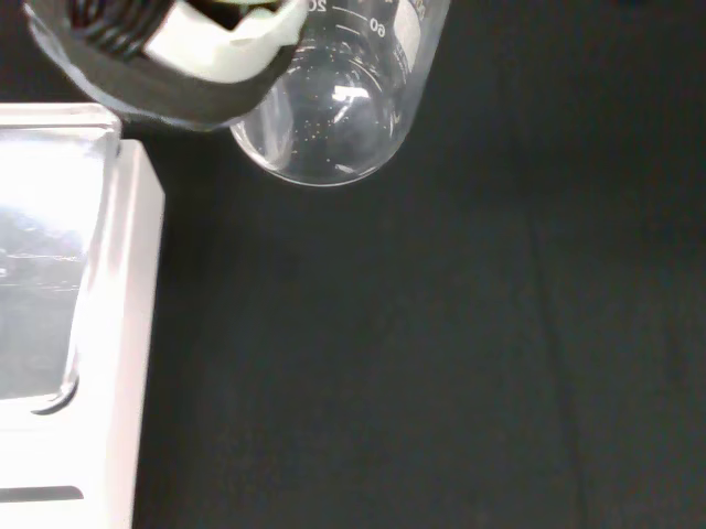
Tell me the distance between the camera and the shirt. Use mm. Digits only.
not in this picture

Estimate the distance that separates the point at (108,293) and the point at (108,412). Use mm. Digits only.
53

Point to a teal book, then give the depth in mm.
not in view

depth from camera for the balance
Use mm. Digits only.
285

